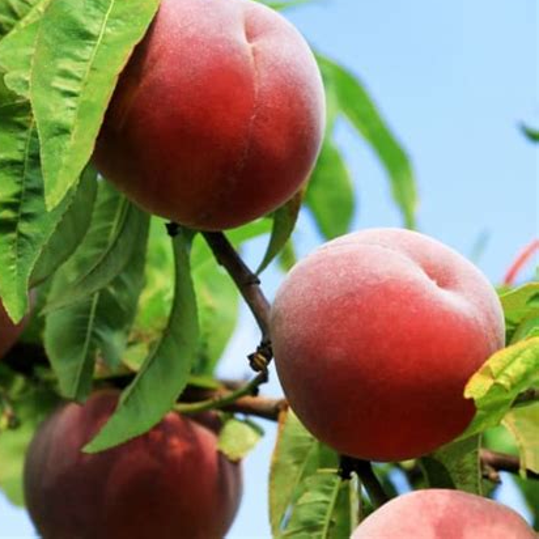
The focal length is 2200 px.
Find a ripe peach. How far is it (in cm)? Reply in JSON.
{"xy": [215, 113], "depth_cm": 69.0}
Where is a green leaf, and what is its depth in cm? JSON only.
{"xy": [86, 58], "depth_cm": 66.4}
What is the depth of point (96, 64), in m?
0.661
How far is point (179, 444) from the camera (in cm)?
87.5
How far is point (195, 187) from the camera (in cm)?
69.6
